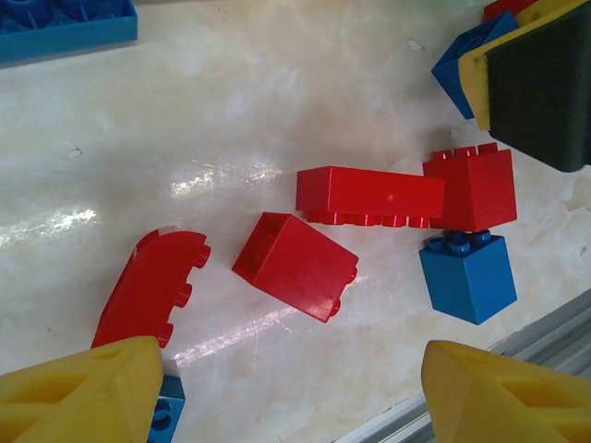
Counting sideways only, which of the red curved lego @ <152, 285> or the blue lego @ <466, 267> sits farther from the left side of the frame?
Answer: the blue lego
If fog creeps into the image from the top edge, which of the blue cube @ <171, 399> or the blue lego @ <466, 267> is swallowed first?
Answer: the blue lego
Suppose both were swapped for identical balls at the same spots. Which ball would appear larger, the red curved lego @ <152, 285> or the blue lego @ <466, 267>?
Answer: the red curved lego
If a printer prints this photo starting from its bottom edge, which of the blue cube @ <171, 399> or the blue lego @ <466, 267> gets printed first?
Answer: the blue cube
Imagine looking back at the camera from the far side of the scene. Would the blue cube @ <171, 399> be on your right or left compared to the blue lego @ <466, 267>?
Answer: right
